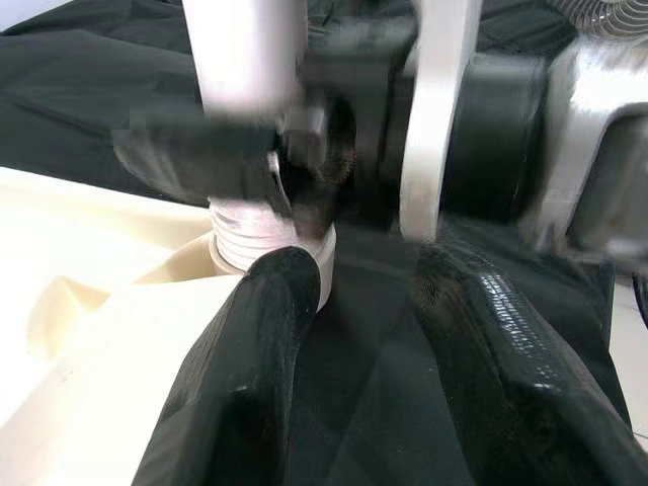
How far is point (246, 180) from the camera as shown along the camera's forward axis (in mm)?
113

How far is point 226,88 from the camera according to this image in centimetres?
11.1

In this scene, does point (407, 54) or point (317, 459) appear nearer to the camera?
point (407, 54)

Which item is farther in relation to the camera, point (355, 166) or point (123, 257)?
point (123, 257)

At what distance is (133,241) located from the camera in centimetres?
26.3

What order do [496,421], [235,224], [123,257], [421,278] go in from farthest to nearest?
[123,257]
[235,224]
[421,278]
[496,421]

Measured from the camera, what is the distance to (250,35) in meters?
0.104

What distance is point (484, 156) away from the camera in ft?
0.309

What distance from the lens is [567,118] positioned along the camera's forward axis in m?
0.088

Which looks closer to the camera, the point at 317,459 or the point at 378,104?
the point at 378,104

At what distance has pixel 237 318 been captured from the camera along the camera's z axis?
2.68 inches

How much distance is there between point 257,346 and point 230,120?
0.071 meters

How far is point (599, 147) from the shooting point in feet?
0.285

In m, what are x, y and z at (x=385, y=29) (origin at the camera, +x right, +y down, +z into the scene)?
(0.014, -0.053, 0.102)

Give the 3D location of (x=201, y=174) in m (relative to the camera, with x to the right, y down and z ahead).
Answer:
(-0.036, -0.019, 0.118)

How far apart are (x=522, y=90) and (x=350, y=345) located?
185 millimetres

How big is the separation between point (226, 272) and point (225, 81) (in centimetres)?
10.3

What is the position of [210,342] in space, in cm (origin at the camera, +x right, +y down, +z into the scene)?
(-1.9, 1.6, 6.6)

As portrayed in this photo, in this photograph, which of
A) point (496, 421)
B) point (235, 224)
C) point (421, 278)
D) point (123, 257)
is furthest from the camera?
point (123, 257)

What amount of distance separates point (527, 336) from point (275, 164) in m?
0.071

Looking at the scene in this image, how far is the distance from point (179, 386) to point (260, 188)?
0.062 m

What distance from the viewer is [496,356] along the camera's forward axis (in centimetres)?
6.0

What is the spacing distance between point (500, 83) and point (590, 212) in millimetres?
36
